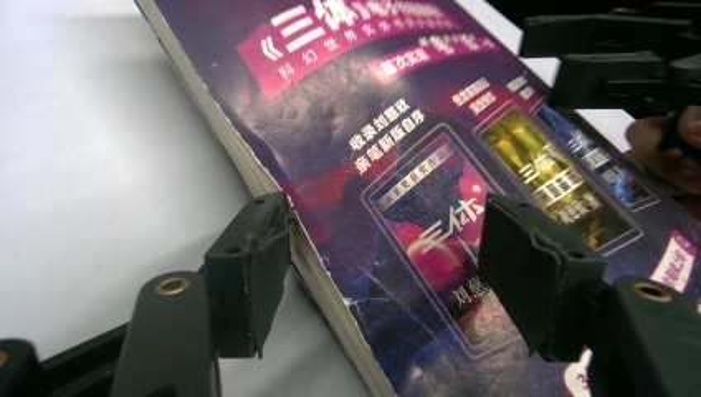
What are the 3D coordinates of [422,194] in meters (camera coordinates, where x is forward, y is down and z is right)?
(0.138, -0.002, 0.027)

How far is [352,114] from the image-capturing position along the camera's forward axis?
5.72 inches

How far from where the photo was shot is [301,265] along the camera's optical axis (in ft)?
0.434

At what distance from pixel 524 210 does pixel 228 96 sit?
0.110m

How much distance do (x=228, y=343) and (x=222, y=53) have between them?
0.116 m

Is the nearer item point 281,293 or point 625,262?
point 281,293

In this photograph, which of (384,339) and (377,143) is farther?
(377,143)

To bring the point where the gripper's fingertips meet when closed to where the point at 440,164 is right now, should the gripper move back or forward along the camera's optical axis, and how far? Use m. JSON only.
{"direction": "forward", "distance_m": 0.032}

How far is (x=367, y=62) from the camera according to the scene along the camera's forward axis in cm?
15.8

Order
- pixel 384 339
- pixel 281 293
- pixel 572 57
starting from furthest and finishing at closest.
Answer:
pixel 572 57 → pixel 384 339 → pixel 281 293

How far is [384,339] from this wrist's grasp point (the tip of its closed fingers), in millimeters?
37

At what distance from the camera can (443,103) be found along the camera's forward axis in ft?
0.519

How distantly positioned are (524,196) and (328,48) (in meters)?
0.104

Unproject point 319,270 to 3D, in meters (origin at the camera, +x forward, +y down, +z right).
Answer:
(0.122, 0.024, -0.011)

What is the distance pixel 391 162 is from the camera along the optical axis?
0.460 feet

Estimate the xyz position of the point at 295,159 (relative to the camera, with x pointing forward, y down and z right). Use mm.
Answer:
(132, -15, -21)

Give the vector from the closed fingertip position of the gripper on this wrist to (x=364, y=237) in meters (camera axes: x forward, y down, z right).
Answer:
(0.013, 0.006, -0.005)

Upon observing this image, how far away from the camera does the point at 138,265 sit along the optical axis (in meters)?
0.128

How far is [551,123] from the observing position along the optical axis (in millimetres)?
168

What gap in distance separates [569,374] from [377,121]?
0.115 metres

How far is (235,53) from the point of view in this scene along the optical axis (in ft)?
0.474

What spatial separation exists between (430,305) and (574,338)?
5.4 cm

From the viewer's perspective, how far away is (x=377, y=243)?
12.7 cm

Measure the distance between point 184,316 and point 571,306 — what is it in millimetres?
71

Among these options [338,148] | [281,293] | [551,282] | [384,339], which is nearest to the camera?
[551,282]

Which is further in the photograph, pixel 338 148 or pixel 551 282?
pixel 338 148

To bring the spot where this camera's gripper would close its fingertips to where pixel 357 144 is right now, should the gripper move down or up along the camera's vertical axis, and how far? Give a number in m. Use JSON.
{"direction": "up", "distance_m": 0.029}
